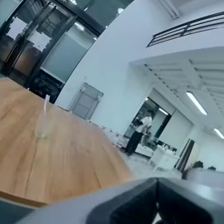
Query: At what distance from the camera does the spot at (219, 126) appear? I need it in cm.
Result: Roughly 359.6 centimeters from the viewpoint.
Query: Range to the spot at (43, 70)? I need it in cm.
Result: Around 334.3 centimeters.
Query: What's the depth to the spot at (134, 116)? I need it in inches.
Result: Close to 159.1 inches.
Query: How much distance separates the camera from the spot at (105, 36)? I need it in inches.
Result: Approximately 130.5 inches.
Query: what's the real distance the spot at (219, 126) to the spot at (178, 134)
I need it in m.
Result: They're about 1.800 meters apart.
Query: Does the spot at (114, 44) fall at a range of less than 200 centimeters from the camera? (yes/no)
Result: no
